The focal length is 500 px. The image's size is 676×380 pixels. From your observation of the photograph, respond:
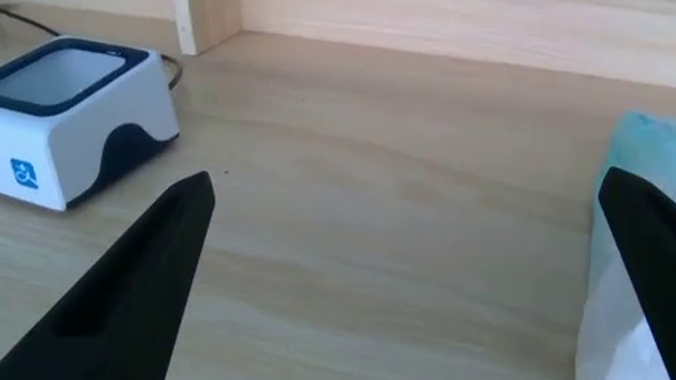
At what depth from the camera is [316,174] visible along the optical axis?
13.16 inches

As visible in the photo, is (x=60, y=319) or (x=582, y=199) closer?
(x=60, y=319)

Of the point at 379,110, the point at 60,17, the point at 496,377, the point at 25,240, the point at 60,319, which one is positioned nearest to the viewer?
the point at 60,319

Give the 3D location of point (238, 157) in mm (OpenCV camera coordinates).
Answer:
(-68, -22, 352)

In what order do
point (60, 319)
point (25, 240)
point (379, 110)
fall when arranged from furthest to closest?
1. point (379, 110)
2. point (25, 240)
3. point (60, 319)

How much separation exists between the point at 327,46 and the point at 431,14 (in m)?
0.11

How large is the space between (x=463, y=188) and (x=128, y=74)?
221mm

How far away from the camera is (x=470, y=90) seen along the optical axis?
430 mm

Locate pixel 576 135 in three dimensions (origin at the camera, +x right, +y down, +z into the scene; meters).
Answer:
(0.181, -0.042, 0.367)

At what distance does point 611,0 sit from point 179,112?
375 mm

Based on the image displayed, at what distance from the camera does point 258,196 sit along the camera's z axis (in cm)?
31.6

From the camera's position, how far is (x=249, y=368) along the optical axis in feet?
0.70

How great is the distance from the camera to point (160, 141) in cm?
35.2

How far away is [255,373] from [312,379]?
25mm

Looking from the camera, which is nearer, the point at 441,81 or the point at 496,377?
the point at 496,377

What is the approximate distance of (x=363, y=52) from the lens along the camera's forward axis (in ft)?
1.64

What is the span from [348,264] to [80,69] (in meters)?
0.22

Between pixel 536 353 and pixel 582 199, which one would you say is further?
pixel 582 199

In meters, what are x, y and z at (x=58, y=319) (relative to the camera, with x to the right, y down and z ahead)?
(-0.043, 0.020, 0.079)

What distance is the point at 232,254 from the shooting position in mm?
274

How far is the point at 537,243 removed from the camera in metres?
0.27

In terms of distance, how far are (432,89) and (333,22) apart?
0.473ft

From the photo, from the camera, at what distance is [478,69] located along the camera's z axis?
46.4 centimetres
